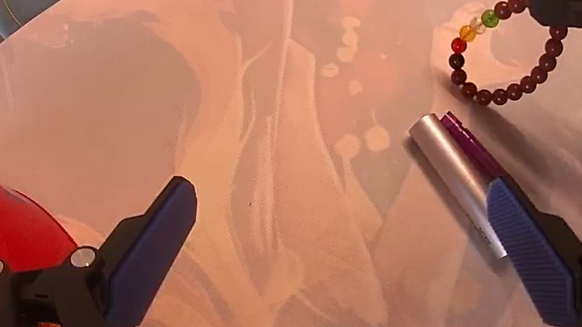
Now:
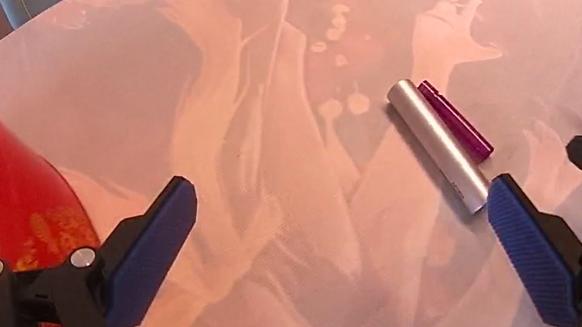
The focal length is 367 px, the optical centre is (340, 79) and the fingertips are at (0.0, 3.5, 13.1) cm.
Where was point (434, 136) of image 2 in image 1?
[459, 177]
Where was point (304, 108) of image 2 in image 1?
[319, 146]
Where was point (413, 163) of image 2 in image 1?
[437, 207]
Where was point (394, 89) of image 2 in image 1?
[417, 125]
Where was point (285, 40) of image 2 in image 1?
[291, 62]
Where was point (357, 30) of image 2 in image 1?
[370, 48]
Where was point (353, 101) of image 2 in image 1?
[371, 136]
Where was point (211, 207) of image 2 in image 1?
[226, 261]
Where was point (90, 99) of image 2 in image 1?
[80, 135]
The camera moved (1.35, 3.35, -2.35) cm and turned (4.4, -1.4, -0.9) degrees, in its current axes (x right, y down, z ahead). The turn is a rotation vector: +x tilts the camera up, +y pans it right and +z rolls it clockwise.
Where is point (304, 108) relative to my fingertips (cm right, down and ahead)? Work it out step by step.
Match in image 1: (319, 146)
Lens distortion: small
Without the rotation = (319, 146) rotated by (-4.4, 1.4, 0.9) degrees = (326, 175)
Parallax in y = 175 - 108 = 67 px
Pixels from centre = 175 - 79 = 96 px
Depth = (focal length × move down - pixels from centre × move ahead) / parallax = (367 × 3.35 - 96 × (-2.35)) / 67 = (1229.45 - (-225.6)) / 67 = 1455.05 / 67 = 21.7 cm
Right of the camera = (x - centre x) × depth / focal length = (304 - 340) × 21.7 / 367 = -2.1 cm
Down from the camera = (y - centre y) × depth / focal length = (108 - 79) × 21.7 / 367 = 1.7 cm
From the fingertips = (right, down, depth) - fingertips = (-2.1, 1.7, 21.7) - (0.0, 3.5, 13.1) = (-2.1, -1.8, 8.6) cm
Between the fingers? no
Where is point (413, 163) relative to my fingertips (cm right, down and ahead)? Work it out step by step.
Match in image 1: (437, 207)
Lens distortion: too large to triangulate
Depth by eye ≈ 19.3 cm
Right of the camera ≈ 3.9 cm
Down from the camera ≈ 4.6 cm
From the fingertips = (right, down, depth) - fingertips = (3.9, 4.6, 19.3) - (0.0, 3.5, 13.1) = (3.9, 1.1, 6.2) cm
Between the fingers? no
